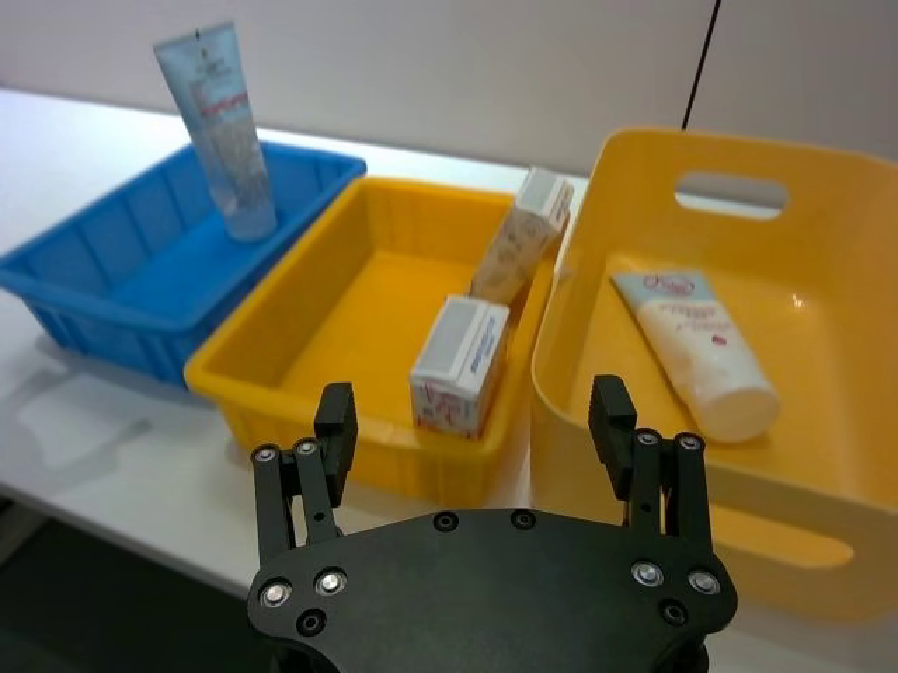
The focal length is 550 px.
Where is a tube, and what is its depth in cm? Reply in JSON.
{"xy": [198, 62], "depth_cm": 37.8}
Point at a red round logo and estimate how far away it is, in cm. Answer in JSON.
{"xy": [678, 286], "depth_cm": 40.8}
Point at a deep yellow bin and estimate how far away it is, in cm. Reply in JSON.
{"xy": [806, 279], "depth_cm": 41.9}
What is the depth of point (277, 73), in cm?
60.7
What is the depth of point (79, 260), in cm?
41.9
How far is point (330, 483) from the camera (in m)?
0.15
